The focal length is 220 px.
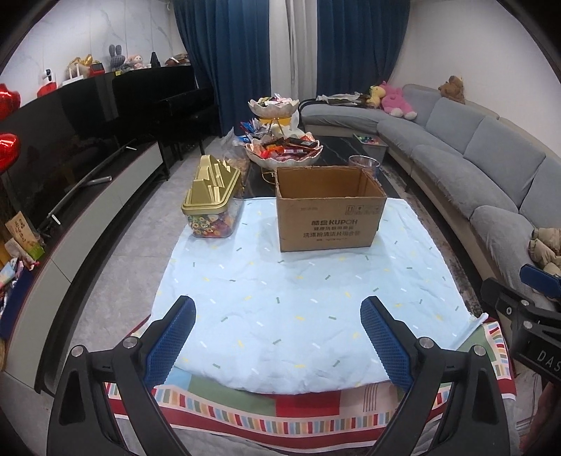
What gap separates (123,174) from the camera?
111.8 cm

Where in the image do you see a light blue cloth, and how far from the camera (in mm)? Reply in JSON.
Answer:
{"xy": [304, 302], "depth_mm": 412}

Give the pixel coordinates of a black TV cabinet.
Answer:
(87, 201)

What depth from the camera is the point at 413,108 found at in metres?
1.77

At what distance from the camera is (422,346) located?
6.4 centimetres

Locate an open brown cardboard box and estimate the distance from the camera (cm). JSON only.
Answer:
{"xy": [329, 207], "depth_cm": 41.9}

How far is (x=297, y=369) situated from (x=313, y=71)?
9.648ft

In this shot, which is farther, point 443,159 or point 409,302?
point 443,159

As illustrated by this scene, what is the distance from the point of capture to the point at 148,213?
137.7 centimetres

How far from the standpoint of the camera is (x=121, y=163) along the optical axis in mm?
1203

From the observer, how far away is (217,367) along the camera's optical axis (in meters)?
0.32

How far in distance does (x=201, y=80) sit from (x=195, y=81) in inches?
4.17

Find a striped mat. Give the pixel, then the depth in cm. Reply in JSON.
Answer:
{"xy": [297, 410], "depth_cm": 31.1}

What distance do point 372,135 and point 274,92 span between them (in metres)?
1.31

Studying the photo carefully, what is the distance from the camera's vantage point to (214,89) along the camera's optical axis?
2.17m

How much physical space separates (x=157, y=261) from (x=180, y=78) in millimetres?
2221

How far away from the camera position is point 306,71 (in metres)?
2.08

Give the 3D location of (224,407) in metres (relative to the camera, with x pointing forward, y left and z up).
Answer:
(0.263, 0.087, -0.273)

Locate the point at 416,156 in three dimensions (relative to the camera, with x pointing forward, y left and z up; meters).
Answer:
(1.159, -0.933, 0.548)

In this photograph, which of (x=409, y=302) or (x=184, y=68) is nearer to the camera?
(x=409, y=302)

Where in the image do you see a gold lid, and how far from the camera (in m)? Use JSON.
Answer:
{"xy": [212, 203], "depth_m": 0.490}

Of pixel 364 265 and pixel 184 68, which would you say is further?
pixel 184 68
